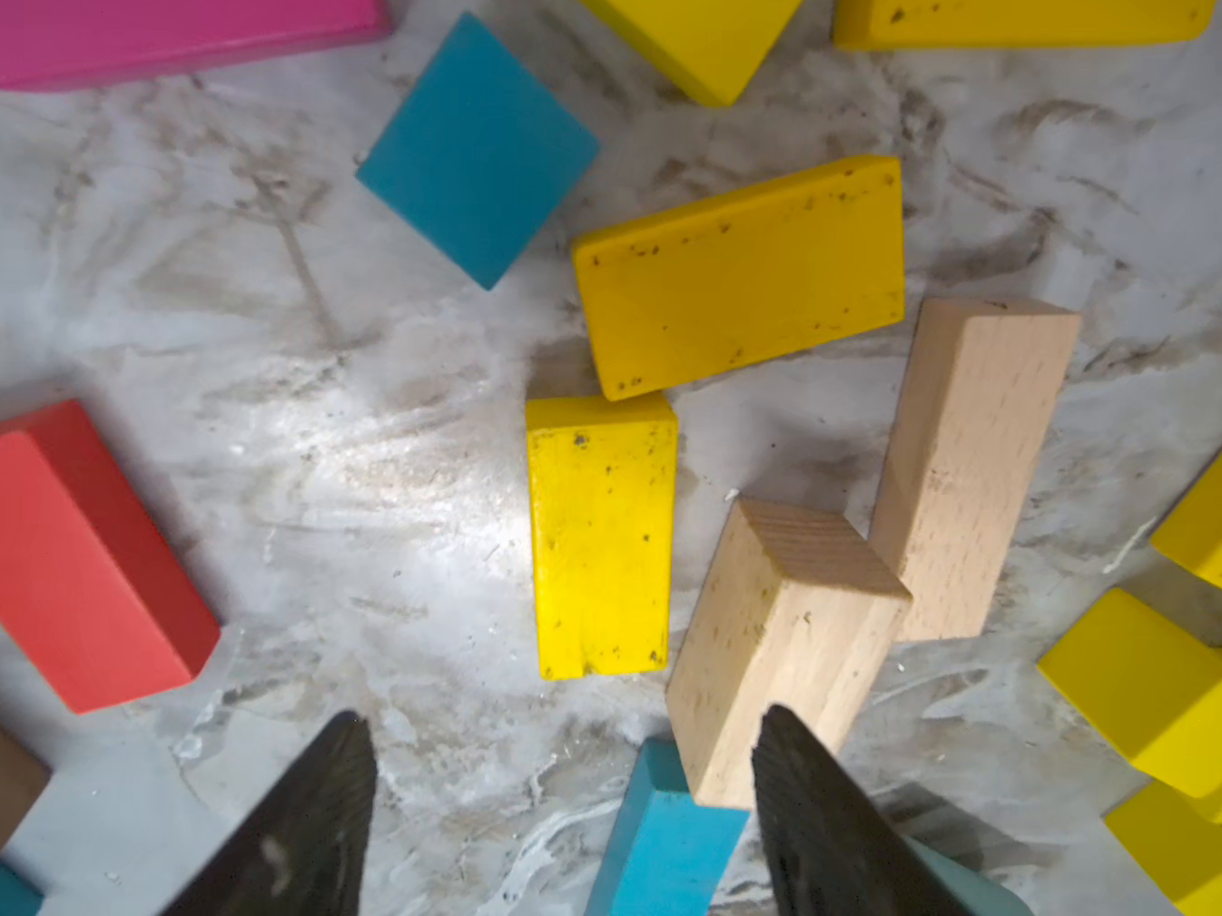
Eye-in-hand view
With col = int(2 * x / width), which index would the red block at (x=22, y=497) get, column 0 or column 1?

Column 0.

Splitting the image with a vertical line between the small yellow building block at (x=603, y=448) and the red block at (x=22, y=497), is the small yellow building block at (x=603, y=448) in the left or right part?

Right.

